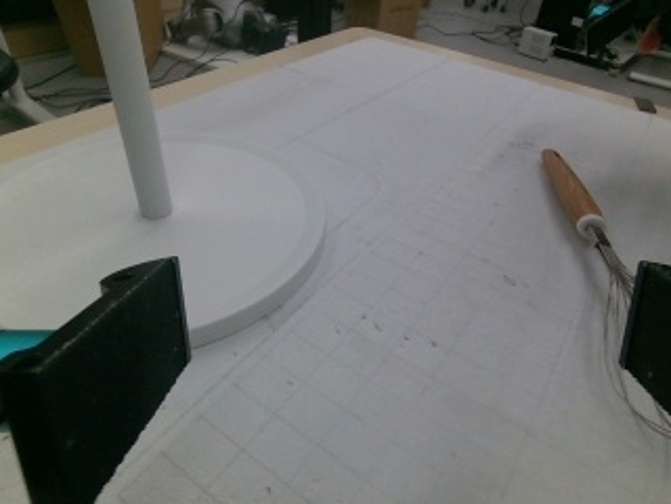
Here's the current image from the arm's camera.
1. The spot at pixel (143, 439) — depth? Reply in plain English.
The distance between the lens and the spot at pixel (143, 439) is 18.6 cm.
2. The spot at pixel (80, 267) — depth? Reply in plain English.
The distance between the lens and the spot at pixel (80, 267) is 24.6 cm.
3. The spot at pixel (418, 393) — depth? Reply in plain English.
The distance between the lens and the spot at pixel (418, 393) is 20.9 cm.
